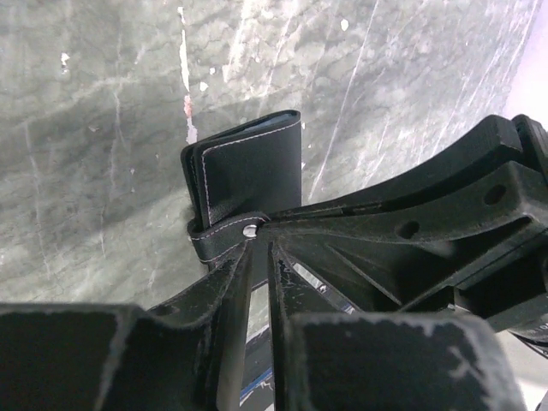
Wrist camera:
Please estimate how far the spot at pixel (346,86) lies from the card holder located at (247,171).
A) 11 cm
B) 7 cm
Answer: A
depth from camera for the card holder located at (247,171)
A) 38 cm
B) 18 cm
Answer: B
How far from the spot at pixel (109,231) is the spot at pixel (147,34)?
A) 4 cm
B) 9 cm
C) 6 cm
Answer: B
Would you say the spot at pixel (147,34) or the spot at pixel (346,86) is farther from the camera?
A) the spot at pixel (346,86)
B) the spot at pixel (147,34)
Answer: A
How far off is the spot at pixel (429,26) from the spot at pixel (265,184)?
A) 22 cm
B) 35 cm
Answer: A
Could you estimate how far the spot at pixel (109,231) is from the camera?
A) 15 cm
B) 7 cm
C) 67 cm
D) 32 cm
Answer: A
Any idea how far the spot at pixel (158,163) is from the spot at pixel (351,224)?
A) 5 cm
B) 17 cm
C) 3 cm
D) 9 cm
Answer: D
